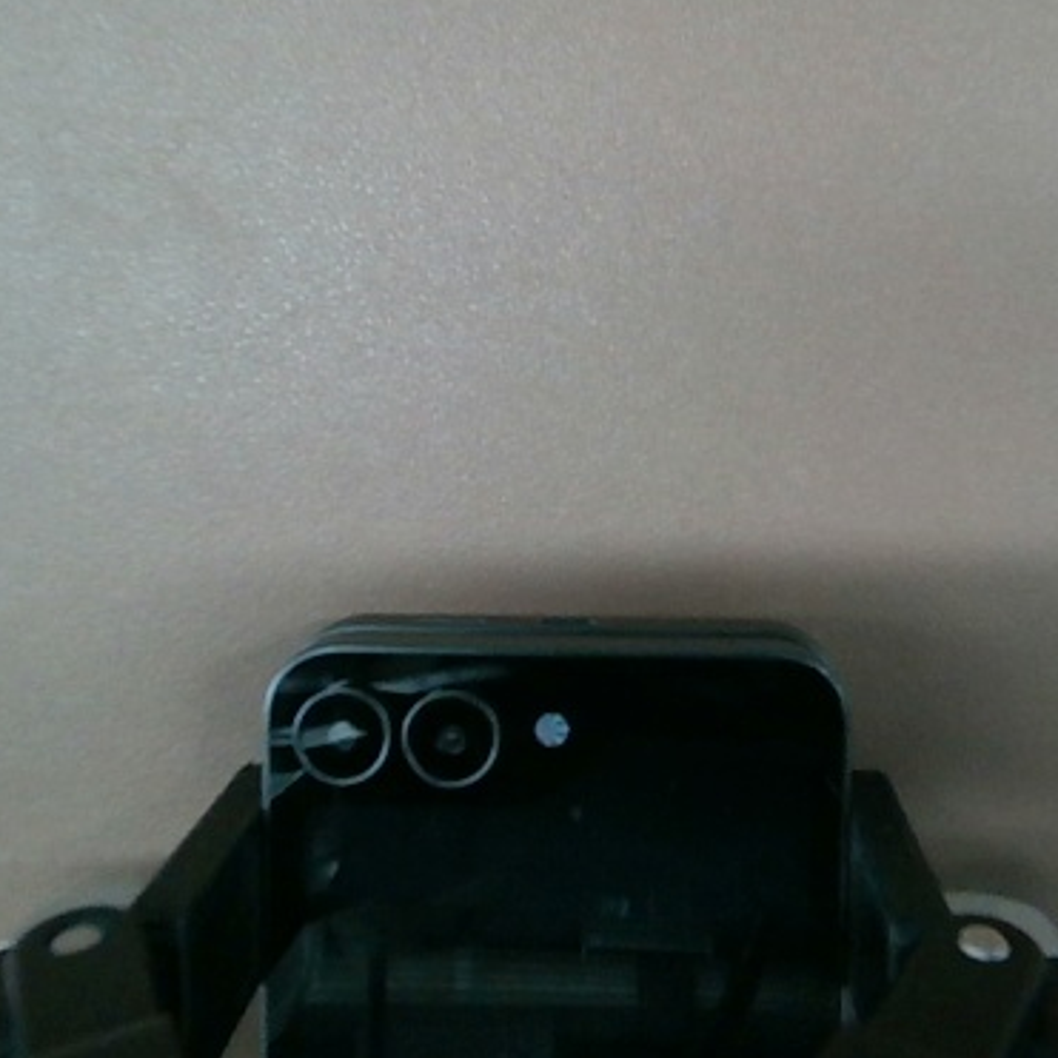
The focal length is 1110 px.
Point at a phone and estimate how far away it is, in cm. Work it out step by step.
Location: (557, 836)
Opposite edges: (272, 841), (845, 841)
Apparent size = 845 - 272 = 573 px
Physical size: about 6.8 cm
Depth = focal length * physical size / apparent size = 1110 * 6.8 / 573 = 13.2 cm
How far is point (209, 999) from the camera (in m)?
0.124
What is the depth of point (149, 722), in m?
0.151
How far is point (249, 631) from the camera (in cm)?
15.2
